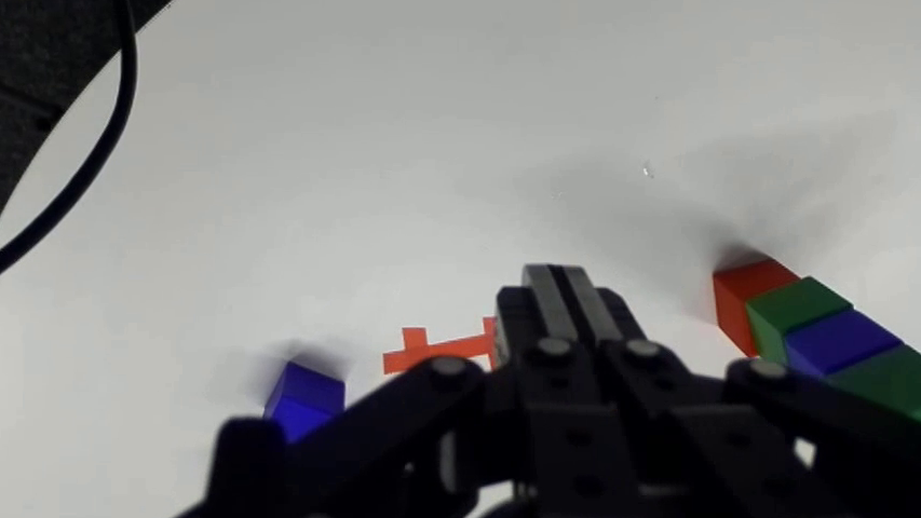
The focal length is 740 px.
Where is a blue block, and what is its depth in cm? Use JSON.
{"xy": [837, 342], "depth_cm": 45.2}
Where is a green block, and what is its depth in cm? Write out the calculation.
Location: (803, 301)
Edges: (754, 342), (822, 285)
Apparent size = sqrt((822 - 754)**2 + (342 - 285)**2) = 89 px
Physical size ~ 5.9 cm
Depth = focal length * physical size / apparent size = 740 * 5.9 / 89 = 49.1 cm
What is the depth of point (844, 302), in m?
0.480
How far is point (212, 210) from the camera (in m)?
0.535
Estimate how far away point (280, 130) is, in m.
0.519
